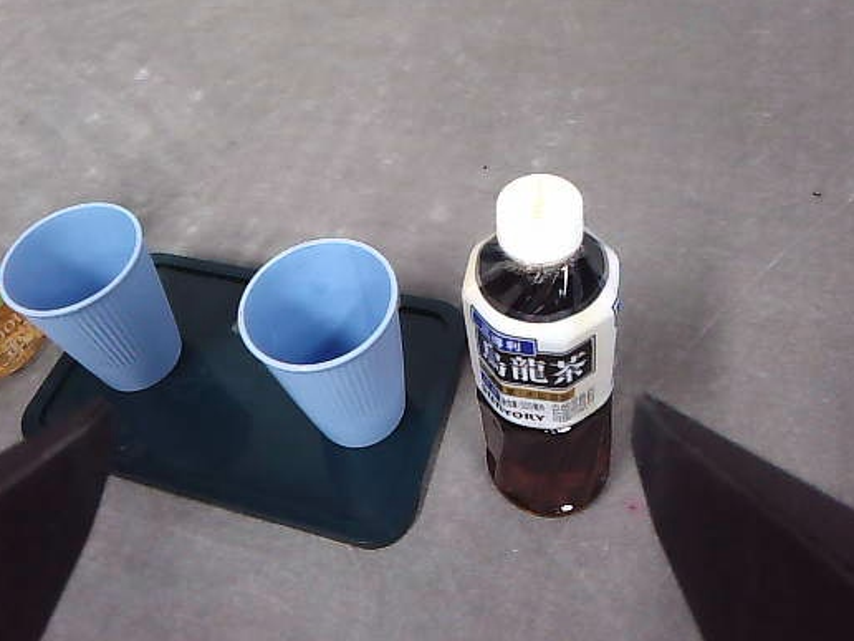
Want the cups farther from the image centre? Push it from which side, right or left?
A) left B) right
B
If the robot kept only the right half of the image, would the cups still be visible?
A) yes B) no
B
